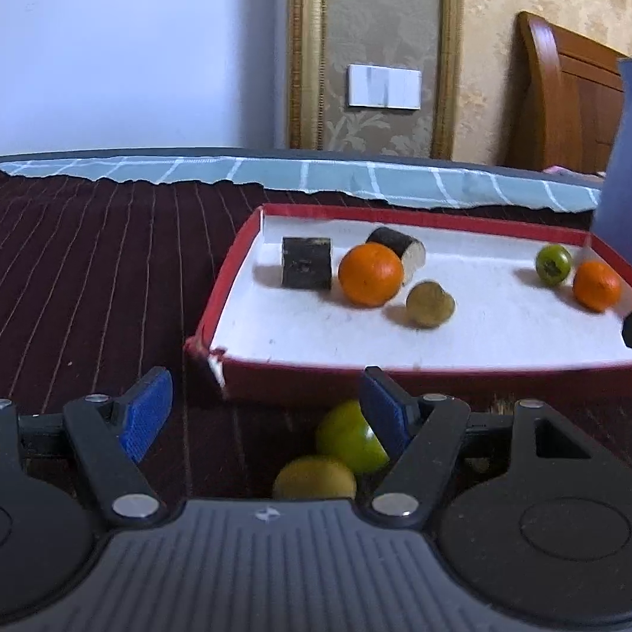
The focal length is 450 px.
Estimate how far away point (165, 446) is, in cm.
18.8
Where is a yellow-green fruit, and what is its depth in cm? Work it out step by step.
Pixel: (429, 302)
Endpoints: (411, 324), (444, 289)
Size in pixels = sqrt((444 - 411)**2 + (324 - 289)**2) = 48 px
Physical size ~ 3.0 cm
Depth = focal length * physical size / size in pixels = 450 * 3.0 / 48 = 28.1 cm
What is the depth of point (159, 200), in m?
0.463
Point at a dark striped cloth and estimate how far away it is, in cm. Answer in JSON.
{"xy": [33, 289], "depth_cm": 30.3}
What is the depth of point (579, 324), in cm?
26.2
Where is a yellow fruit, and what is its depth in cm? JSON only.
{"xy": [314, 478], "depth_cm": 15.0}
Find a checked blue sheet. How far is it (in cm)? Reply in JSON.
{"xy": [211, 168], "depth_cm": 58.0}
